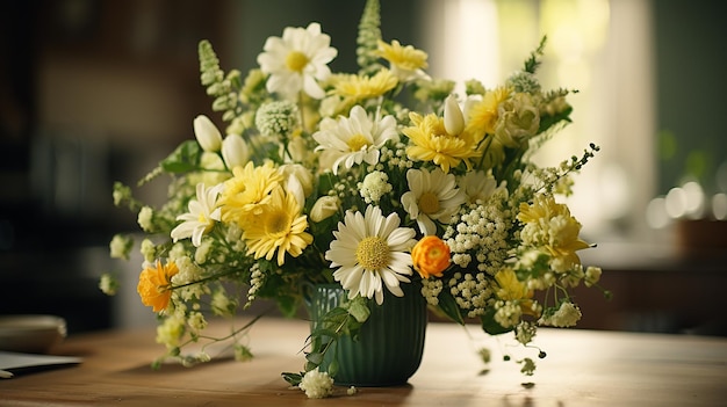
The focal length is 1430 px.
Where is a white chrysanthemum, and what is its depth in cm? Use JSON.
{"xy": [372, 253], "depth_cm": 142.5}
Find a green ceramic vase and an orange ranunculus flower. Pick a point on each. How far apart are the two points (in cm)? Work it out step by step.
Green ceramic vase: at (378, 338), depth ≈ 150.0 cm
Orange ranunculus flower: at (157, 284), depth ≈ 146.9 cm
Difference in the image plane ≈ 23.4 cm
Depth difference = 150.0 - 146.9 = 3.1 cm
Straight-line distance = √(difference in the image plane² + depth difference²) = √(23.4² + 3.1²) = 23.6 cm
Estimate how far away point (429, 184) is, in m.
1.454
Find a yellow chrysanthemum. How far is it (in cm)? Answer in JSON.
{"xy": [276, 227], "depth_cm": 145.0}
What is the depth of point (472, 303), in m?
1.443
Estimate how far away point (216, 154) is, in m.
1.603
